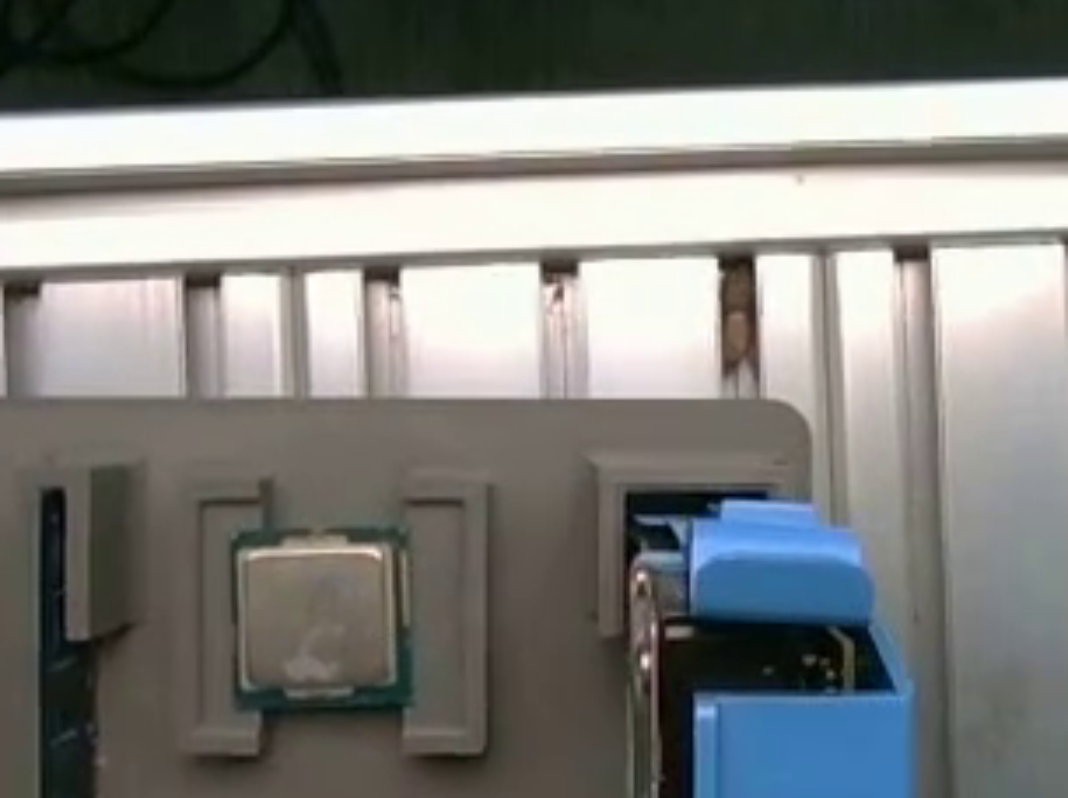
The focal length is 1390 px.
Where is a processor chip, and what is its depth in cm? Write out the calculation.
Pixel: (316, 593)
Endpoints: (318, 535), (324, 706)
Apparent size = √((324 - 318)² + (706 - 535)²) = 171 px
Actual size ≈ 3.6 cm
Distance = focal length × actual size / apparent size = 1390 × 3.6 / 171 = 29.3 cm
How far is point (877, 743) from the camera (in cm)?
11.9
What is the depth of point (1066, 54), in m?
1.169
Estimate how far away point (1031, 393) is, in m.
0.317
